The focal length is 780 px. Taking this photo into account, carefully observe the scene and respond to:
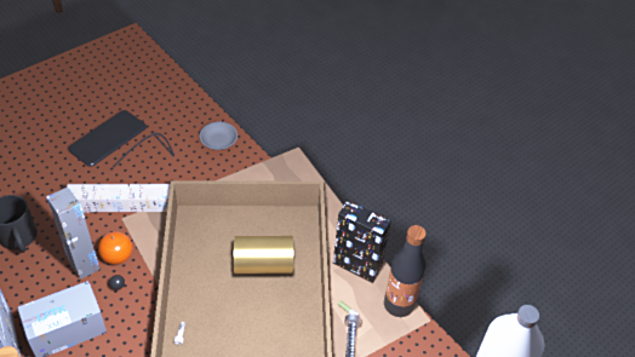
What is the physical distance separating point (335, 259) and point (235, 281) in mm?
194

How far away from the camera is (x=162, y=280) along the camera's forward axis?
1.407 metres

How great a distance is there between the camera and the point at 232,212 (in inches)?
63.00

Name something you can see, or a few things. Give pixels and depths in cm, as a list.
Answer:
- mug (263, 254): 142.6 cm
- box (62, 320): 135.0 cm
- bottle (406, 275): 135.7 cm

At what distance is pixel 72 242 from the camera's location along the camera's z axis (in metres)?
1.402

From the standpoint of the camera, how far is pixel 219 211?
1.601 m

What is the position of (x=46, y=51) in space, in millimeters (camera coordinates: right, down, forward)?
(-949, -446, 2790)

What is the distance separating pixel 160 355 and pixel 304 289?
289 mm

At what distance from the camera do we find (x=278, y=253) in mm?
1428

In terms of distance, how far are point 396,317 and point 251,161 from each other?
1.560 ft

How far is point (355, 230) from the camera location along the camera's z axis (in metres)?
1.418

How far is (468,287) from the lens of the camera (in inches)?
88.38

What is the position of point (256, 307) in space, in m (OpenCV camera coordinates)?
(-0.113, 0.241, 1.462)

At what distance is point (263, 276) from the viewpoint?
150.6 centimetres
